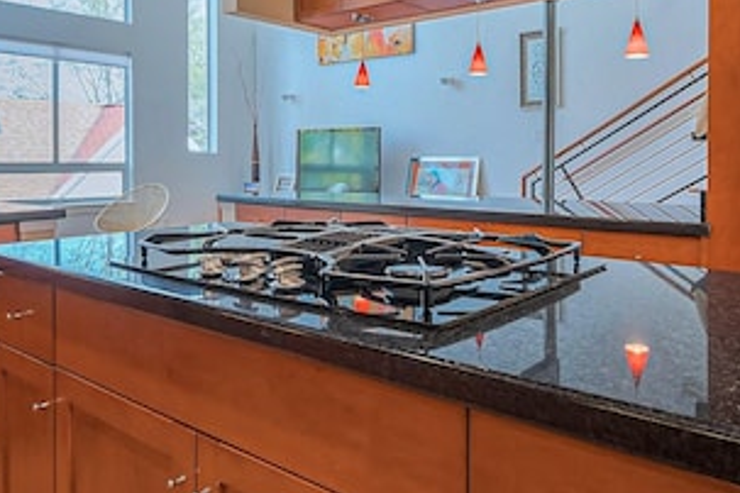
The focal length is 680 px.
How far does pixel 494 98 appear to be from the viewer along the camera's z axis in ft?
22.0

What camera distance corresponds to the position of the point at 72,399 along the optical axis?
1.36 m

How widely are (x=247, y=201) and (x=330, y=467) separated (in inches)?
134

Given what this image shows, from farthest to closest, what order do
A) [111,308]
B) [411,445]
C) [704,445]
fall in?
[111,308]
[411,445]
[704,445]

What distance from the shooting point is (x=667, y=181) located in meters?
5.81

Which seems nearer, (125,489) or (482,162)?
(125,489)

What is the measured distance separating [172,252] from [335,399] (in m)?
0.69

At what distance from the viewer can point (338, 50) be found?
25.0 ft

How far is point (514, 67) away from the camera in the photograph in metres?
6.50

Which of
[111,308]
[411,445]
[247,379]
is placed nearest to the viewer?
[411,445]

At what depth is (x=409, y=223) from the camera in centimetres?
315

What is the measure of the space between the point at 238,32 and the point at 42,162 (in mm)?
2484

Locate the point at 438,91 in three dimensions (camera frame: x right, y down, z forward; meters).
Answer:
(0.74, -1.67, 7.04)

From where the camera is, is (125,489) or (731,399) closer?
(731,399)

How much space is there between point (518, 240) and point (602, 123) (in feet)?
17.2

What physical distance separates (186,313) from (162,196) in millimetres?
2701

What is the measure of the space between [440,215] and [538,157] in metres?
3.74

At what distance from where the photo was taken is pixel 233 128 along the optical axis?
7183mm

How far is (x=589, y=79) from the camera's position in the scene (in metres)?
6.13

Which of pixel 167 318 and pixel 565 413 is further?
pixel 167 318

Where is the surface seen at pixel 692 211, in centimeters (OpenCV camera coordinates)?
(141, -16, 291)

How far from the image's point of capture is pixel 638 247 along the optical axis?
247 centimetres

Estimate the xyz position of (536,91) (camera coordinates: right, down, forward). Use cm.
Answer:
(162, -152, 639)
